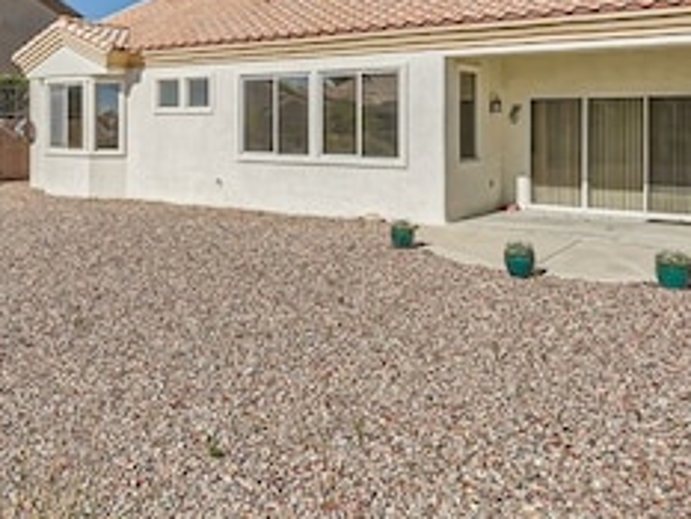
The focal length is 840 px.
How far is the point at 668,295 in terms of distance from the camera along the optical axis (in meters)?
11.1

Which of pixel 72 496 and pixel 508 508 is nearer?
pixel 72 496

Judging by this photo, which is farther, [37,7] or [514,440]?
[37,7]

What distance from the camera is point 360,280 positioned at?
37.4ft

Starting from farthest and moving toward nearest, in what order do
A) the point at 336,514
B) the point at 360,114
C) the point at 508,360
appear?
the point at 360,114, the point at 508,360, the point at 336,514

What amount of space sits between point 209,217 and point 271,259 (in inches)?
176

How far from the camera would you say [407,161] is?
16.0 metres

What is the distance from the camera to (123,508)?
4.84m

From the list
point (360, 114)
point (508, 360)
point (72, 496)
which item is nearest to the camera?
point (72, 496)

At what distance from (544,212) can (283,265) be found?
749 cm

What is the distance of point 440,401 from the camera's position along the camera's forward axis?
710 centimetres

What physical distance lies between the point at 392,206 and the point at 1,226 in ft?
24.0

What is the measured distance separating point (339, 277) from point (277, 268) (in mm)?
947

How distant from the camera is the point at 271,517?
497 cm

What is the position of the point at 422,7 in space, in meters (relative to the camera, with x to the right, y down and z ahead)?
(1.44, -4.84, 16.36)

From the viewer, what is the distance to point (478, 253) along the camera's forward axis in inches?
528

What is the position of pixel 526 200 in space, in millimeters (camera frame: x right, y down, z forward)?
(3496, -1321, 18483)

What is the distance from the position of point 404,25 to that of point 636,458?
10.9 m

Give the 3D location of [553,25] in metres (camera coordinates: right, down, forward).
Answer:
(3.34, -3.94, 14.72)

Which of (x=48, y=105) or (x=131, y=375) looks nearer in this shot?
(x=131, y=375)

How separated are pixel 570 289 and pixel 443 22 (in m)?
6.11

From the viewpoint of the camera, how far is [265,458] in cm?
576

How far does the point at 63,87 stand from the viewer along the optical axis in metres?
19.7
